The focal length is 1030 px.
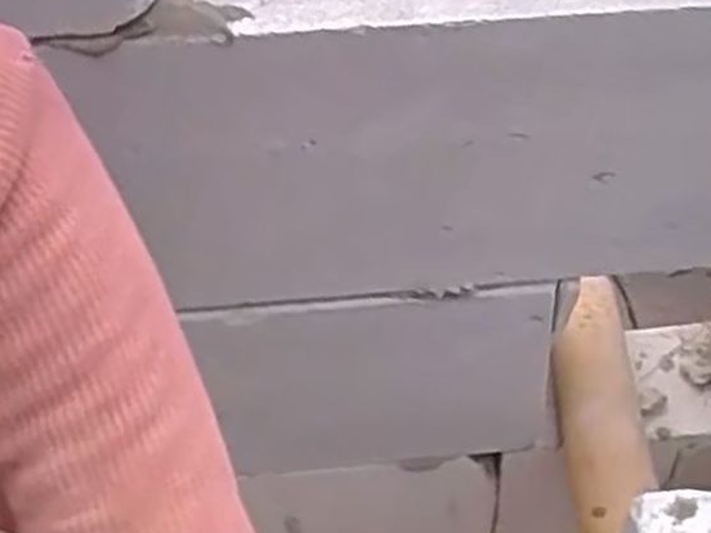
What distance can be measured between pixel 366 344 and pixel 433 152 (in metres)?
0.169

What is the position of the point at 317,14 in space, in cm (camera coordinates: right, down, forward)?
(-1.6, -10.8, 43.8)

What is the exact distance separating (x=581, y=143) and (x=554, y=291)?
0.124 meters

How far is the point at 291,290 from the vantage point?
22.77 inches

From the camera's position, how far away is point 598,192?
52.3cm

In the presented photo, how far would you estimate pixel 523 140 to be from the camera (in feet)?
1.600

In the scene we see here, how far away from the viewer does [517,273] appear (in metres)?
0.576

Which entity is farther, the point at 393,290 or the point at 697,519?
the point at 393,290

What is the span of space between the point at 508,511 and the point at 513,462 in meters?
0.074

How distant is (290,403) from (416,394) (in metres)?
0.081

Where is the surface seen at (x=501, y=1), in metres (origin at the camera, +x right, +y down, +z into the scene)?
(0.063, -0.114, 0.432)

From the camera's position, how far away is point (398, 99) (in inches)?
18.18

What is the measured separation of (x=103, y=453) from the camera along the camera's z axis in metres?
0.313

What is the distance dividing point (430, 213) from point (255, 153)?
0.098 meters

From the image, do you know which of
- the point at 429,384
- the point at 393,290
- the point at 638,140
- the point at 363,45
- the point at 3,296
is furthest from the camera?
the point at 429,384

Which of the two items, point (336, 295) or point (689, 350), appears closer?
point (336, 295)

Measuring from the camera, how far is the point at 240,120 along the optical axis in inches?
18.66

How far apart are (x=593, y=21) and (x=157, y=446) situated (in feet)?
0.832

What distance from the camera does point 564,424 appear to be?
709 millimetres

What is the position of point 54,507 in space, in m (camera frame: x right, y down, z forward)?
(-0.088, 0.070, 0.316)

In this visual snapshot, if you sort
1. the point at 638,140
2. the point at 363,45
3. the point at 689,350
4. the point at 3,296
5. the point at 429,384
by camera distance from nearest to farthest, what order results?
the point at 3,296
the point at 363,45
the point at 638,140
the point at 429,384
the point at 689,350

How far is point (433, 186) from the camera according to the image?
512mm

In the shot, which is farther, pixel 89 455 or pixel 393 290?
pixel 393 290
